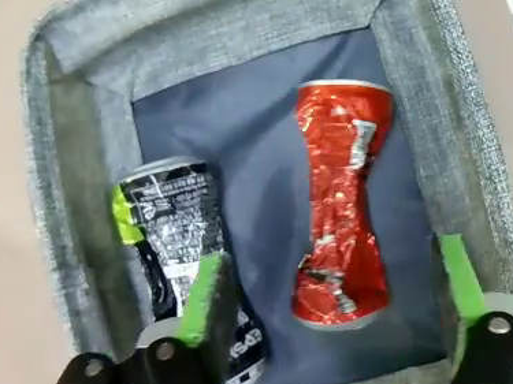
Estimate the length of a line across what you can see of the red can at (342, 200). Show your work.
Physical size ≈ 12.1 cm
Edge pixels: (340, 329), (345, 81)
Size in pixels = √((345 - 340)² + (329 - 81)²) = 248 px
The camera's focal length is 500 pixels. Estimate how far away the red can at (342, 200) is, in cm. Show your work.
Distance from the camera = focal length × physical size / size in pixels = 500 × 12.1 / 248 = 24.4 cm
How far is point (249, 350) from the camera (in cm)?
25.4
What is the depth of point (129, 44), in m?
0.278
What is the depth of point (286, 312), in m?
0.279
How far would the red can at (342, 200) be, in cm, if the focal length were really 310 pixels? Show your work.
Distance from the camera = focal length × physical size / size in pixels = 310 × 12.1 / 248 = 15.1 cm
